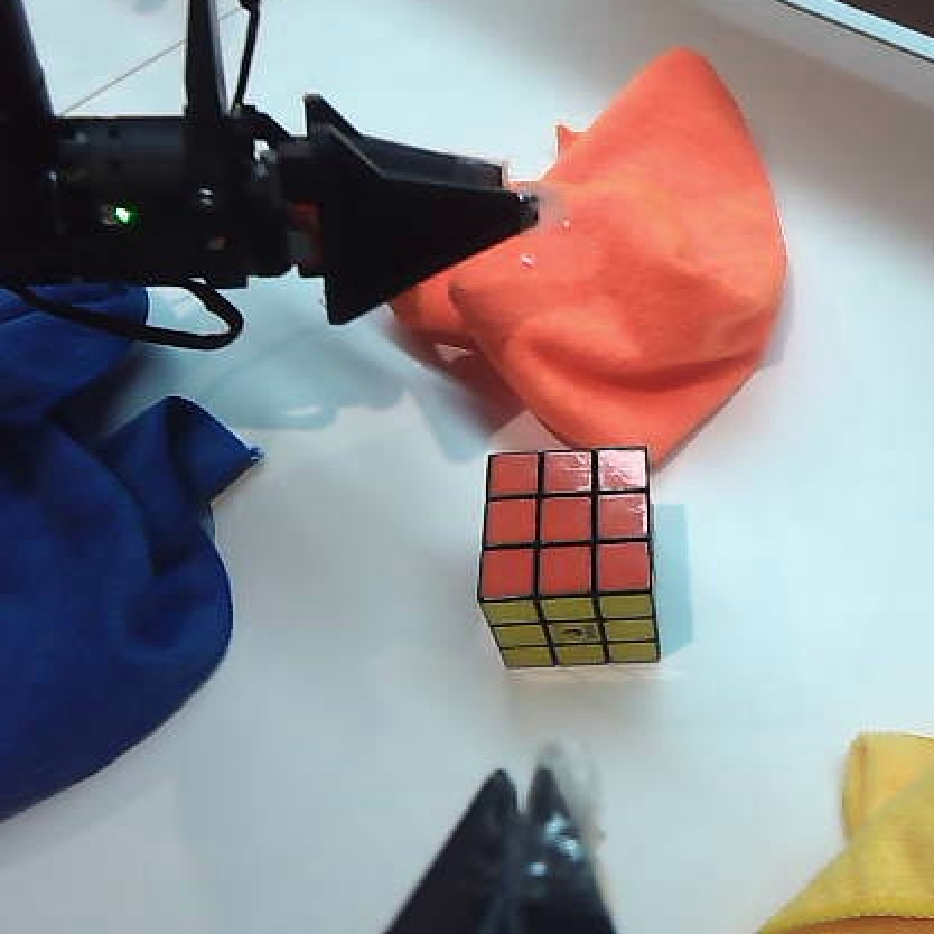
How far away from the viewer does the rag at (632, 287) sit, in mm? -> I'd say 424 mm.
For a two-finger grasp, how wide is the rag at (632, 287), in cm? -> Somewhere near 13.3 cm.
